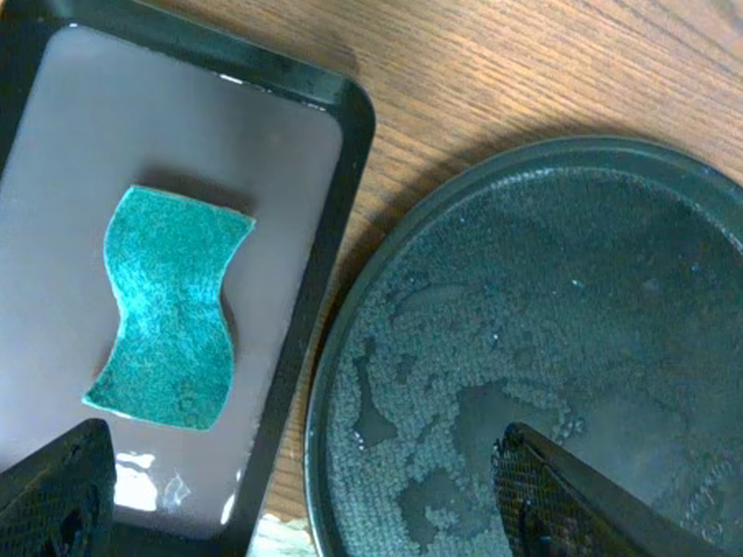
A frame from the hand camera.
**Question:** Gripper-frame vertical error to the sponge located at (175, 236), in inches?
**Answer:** Down by 1.4 in.

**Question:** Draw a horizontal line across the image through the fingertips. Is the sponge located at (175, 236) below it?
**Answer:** No.

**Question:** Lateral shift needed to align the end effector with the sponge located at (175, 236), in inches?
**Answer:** Left by 2.6 in.

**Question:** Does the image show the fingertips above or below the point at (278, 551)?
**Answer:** Above.

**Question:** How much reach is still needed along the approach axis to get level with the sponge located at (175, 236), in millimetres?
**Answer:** About 177 mm.

